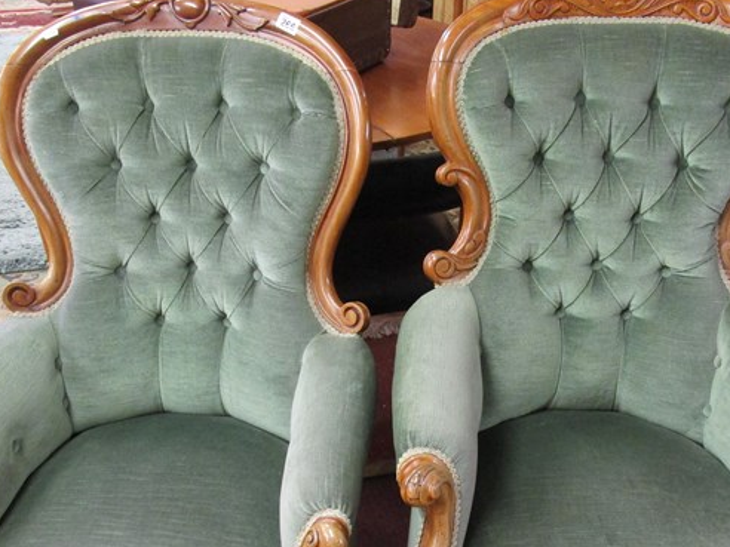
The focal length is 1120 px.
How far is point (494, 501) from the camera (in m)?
1.609
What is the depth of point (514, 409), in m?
1.783
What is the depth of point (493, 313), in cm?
174.8
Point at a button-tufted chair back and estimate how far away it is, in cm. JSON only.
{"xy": [606, 200], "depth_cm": 173.4}
